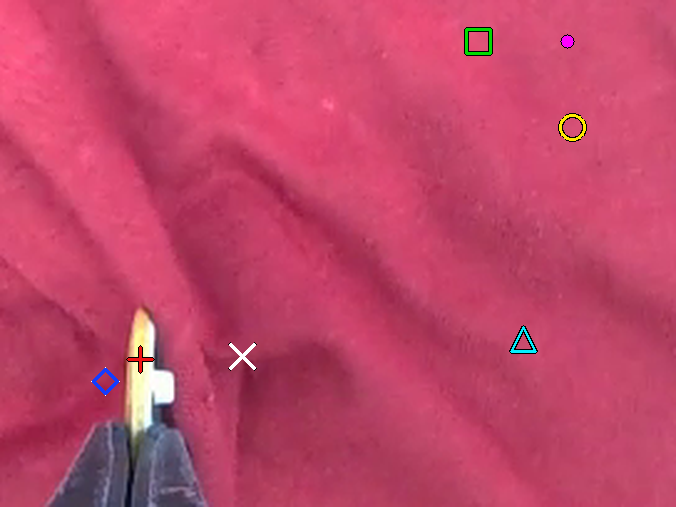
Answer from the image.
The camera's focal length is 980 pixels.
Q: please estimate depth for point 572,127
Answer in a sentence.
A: I'd estimate 7.3 in.
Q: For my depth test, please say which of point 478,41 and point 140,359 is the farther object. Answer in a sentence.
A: Point 478,41 lies farther out.
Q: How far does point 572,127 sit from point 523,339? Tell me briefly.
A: Roughly 1.6 in.
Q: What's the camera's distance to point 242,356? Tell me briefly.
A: Around 7.0 in.
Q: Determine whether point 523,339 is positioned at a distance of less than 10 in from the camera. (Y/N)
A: Y.
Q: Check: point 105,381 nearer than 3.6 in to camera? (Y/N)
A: N.
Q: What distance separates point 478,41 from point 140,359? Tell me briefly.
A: 3.3 in
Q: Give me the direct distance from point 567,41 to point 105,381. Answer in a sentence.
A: They're about 4.0 in apart.
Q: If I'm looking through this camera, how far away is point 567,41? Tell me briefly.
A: Close to 7.3 in.
